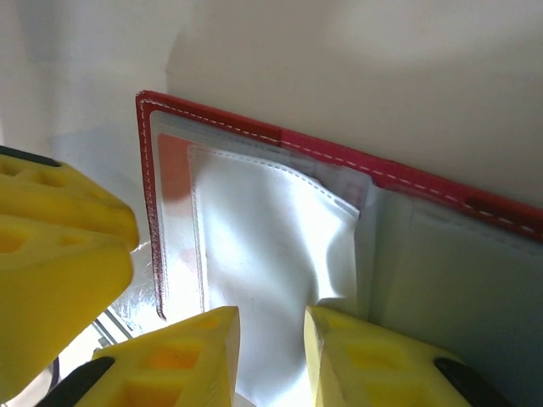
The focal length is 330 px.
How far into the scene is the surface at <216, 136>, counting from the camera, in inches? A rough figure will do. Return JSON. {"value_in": 4}
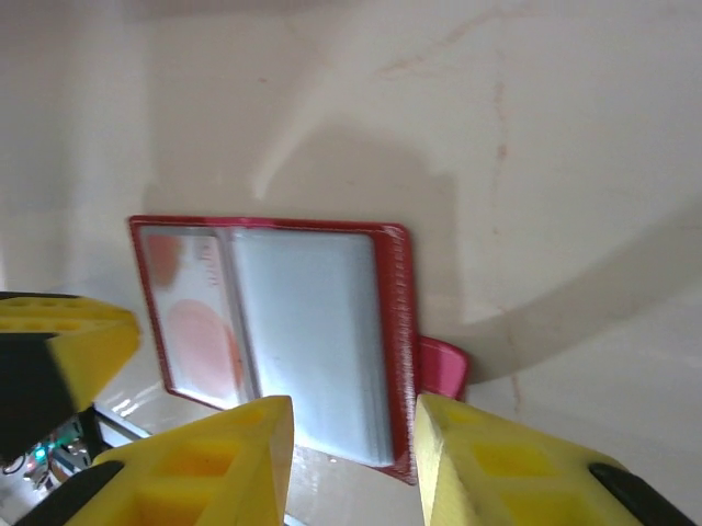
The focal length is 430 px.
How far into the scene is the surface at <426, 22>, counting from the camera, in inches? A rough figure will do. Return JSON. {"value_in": 5}
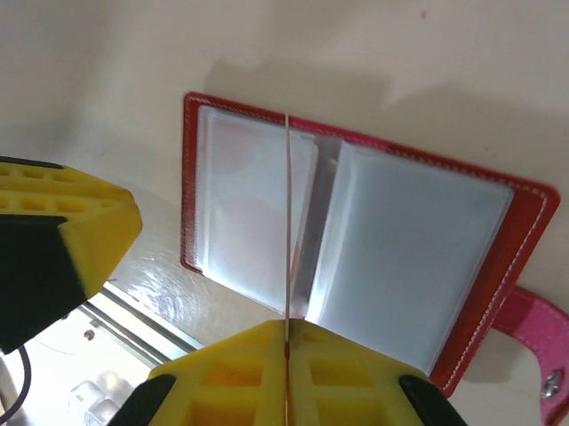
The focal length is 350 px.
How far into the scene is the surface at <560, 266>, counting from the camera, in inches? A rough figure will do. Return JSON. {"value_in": 5}
